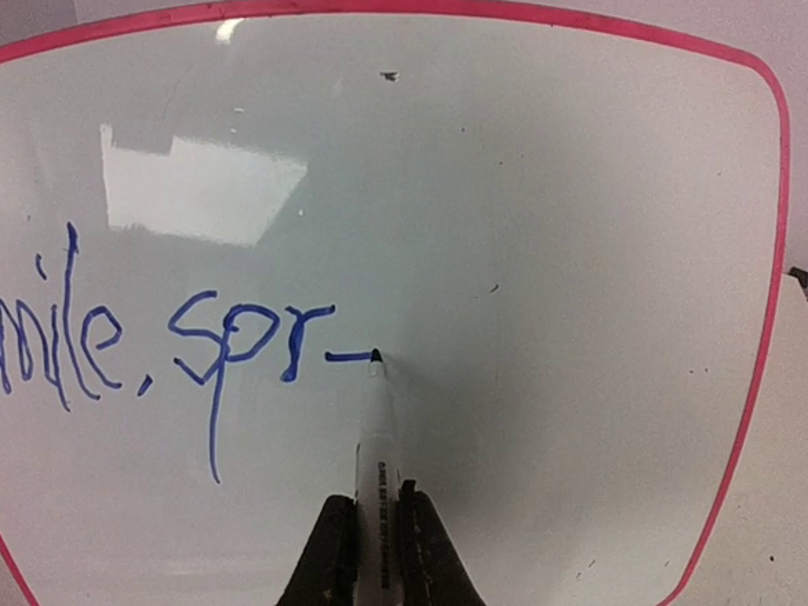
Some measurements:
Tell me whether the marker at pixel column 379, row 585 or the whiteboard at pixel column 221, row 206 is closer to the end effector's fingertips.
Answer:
the marker
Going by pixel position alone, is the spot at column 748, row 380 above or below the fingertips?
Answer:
above
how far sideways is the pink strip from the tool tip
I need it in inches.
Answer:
left: 0.8 in
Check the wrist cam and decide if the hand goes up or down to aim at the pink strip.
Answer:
up
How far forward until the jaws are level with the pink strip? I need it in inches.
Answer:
approx. 3.1 in
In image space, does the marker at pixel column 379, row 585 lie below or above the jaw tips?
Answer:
below
